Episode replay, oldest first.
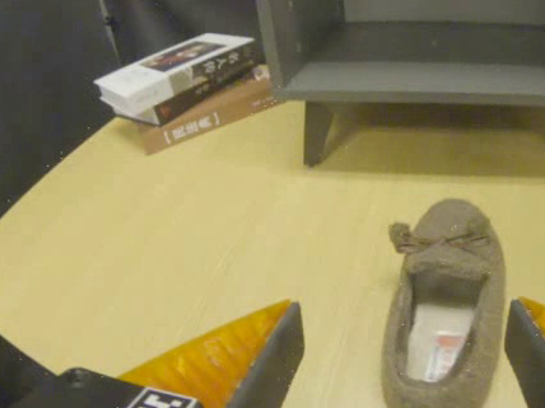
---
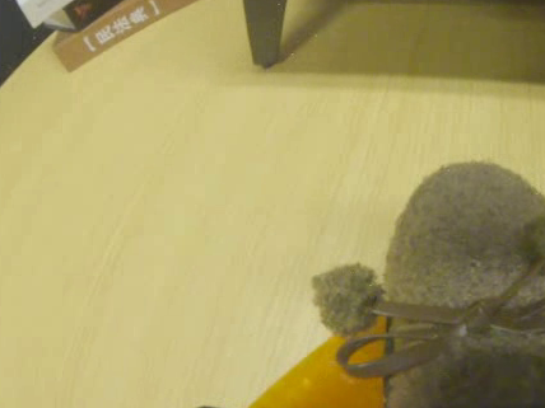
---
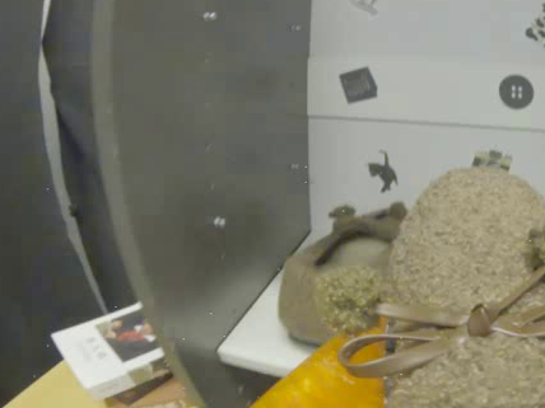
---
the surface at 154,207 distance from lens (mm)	236
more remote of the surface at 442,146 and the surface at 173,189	surface at 442,146
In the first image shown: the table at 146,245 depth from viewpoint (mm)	455
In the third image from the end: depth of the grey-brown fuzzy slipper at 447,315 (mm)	277
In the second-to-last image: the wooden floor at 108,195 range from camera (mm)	268
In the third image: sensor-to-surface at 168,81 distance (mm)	229
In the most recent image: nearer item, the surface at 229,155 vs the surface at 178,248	surface at 178,248
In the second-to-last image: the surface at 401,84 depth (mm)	242
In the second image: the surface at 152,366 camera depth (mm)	178
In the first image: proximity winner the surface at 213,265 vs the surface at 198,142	surface at 213,265
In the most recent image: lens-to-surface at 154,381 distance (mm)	560
